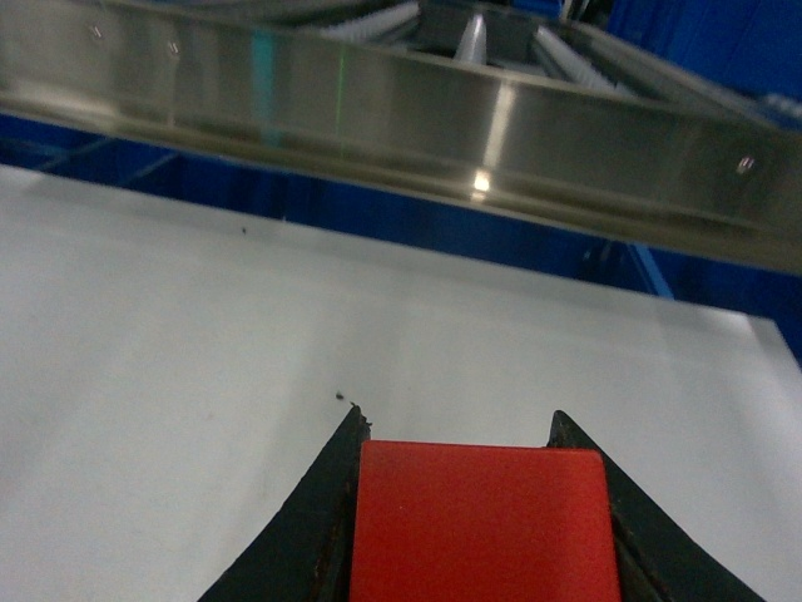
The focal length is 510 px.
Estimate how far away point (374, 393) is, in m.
0.35
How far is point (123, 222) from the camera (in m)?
0.46
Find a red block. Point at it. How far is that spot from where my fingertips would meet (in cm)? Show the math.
Where the fingertips would meet: at (456, 425), depth ≈ 10.1 cm
Red block: at (464, 523), depth ≈ 6.7 cm
Forward = object depth - fingertip depth = 6.7 - 10.1 = -3.4 cm
Right of the fingertips ≈ -0.2 cm
Down from the fingertips ≈ 0.5 cm
Total distance = √(forward² + right² + down²) = √((-3.4)² + (-0.2)² + 0.5²) = 3.4 cm
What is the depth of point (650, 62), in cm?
69.4
